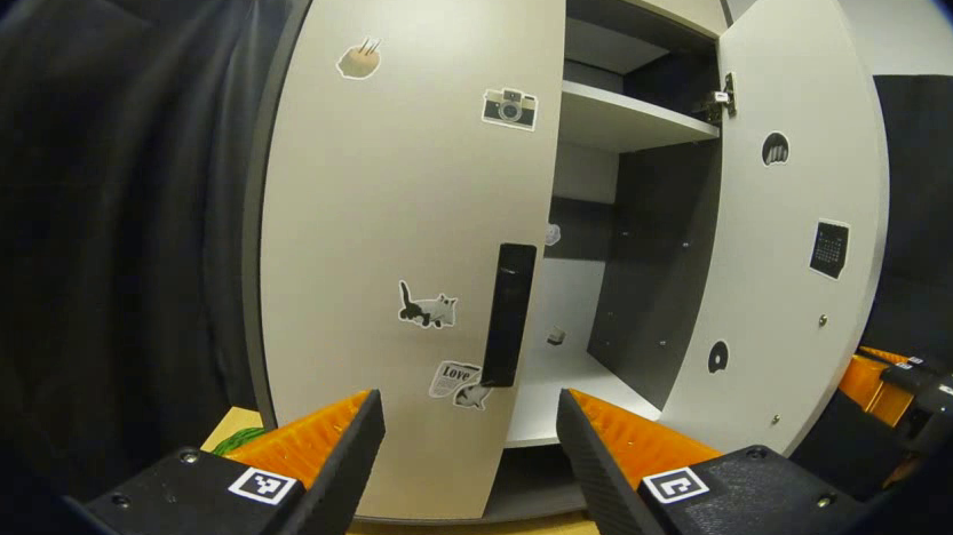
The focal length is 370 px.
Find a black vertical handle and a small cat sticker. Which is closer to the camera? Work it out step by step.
Black vertical handle: pixel (519, 254), depth ≈ 27.5 cm
Small cat sticker: pixel (422, 311), depth ≈ 30.9 cm
Depths: 27.5 < 30.9
Answer: black vertical handle
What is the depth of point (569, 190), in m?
0.600
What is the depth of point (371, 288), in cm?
29.8
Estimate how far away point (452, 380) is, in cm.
32.5
